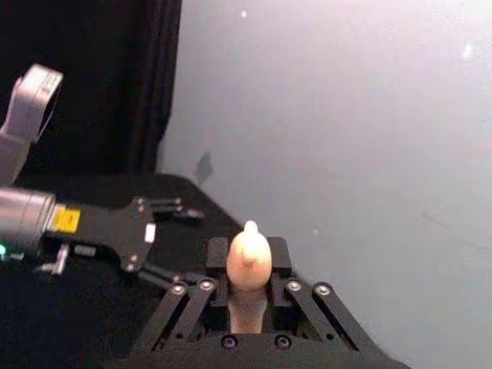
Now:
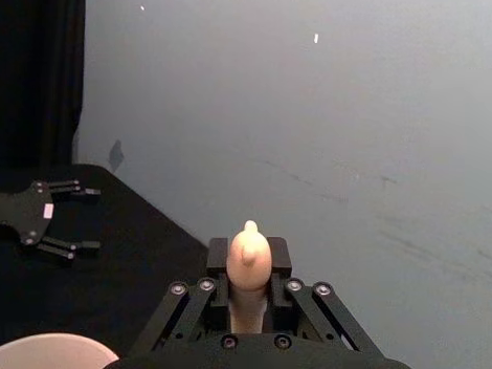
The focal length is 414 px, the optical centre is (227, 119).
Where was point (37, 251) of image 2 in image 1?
[137, 279]
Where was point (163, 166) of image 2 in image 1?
[257, 185]
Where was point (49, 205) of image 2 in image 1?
[151, 227]
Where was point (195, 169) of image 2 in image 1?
[295, 192]
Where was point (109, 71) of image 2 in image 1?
[201, 81]
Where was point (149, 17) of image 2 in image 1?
[250, 25]
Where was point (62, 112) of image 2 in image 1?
[150, 120]
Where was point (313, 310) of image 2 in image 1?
on the gripper
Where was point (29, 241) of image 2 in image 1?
[130, 267]
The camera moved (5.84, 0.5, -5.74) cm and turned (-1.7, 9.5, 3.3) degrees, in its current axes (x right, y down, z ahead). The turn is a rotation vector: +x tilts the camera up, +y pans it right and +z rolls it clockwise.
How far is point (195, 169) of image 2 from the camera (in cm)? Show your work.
Match in image 1: (295, 192)
Lens distortion: small
With the camera's turn undone = (295, 192) rotated by (1.7, -9.5, -3.3) degrees = (229, 176)
Shift in x = 229 - 195 = 34 px
Pixels from centre = 229 - 227 = 2 px
Depth = (focal length * move right - pixels from centre * move ahead) / shift = (414 * 5.84 - 2 * (-5.74)) / 34 = (2417.76 - (-11.48)) / 34 = 2429.24 / 34 = 71.4 cm
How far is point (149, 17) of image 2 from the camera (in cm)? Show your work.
Match in image 1: (250, 25)
Lens distortion: small
With the camera's turn undone = (250, 25) rotated by (1.7, -9.5, -3.3) degrees = (175, 12)
Shift in x = 175 - 149 = 26 px
Pixels from centre = 175 - 227 = -52 px
Depth = (focal length * move right - pixels from centre * move ahead) / shift = (414 * 5.84 - (-52) * (-5.74)) / 26 = (2417.76 - 298.48) / 26 = 2119.28 / 26 = 81.5 cm
